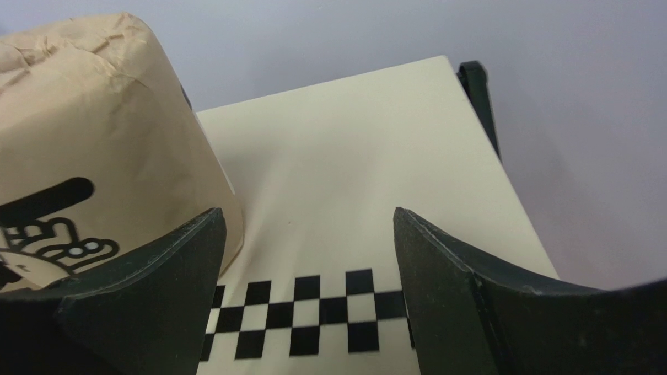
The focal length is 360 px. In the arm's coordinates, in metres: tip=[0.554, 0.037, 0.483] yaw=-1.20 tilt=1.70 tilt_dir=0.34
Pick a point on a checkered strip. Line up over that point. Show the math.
Checkered strip: at (309, 309)
Spot straight below the gripper: (324, 259)
Error right in the image ≈ -0.008 m
Error up in the image ≈ -0.024 m
Image right, in the arm's axes = (cos(yaw), sin(yaw)) = (cos(-1.20), sin(-1.20)) = (0.362, -0.932)
Image up, in the arm's axes = (-sin(yaw), cos(yaw)) = (0.932, 0.362)
Move = error right × image right + error up × image up = -0.008 × (0.362, -0.932) + (-0.024) × (0.932, 0.362) = (-0.025, -0.001) m
Target = tip + move = (0.554, 0.037) + (-0.025, -0.001) = (0.529, 0.036) m
Distance to move = √((-0.025)² + (-0.001)²) = 0.025 m
Lined up before moving (within 0.02 m)? 0.025 ≥ 0.02, so no
